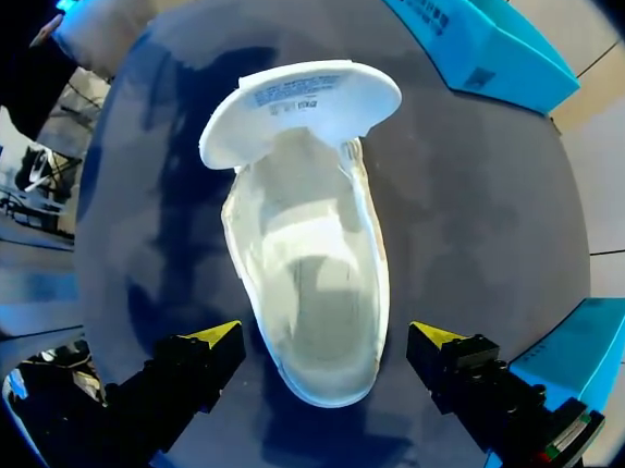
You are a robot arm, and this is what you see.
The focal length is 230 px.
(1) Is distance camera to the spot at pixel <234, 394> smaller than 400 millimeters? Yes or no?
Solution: Yes
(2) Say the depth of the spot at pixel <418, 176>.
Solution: 228 millimeters, roughly.
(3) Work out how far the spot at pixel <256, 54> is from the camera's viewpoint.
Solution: About 263 millimeters.
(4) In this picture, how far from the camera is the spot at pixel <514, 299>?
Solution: I'd say 203 millimeters.
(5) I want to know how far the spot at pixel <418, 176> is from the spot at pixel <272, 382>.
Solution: Roughly 272 millimeters in a straight line.
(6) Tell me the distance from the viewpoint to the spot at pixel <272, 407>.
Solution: Looks like 195 millimeters.
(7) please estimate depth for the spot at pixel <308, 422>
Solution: That's 192 millimeters.
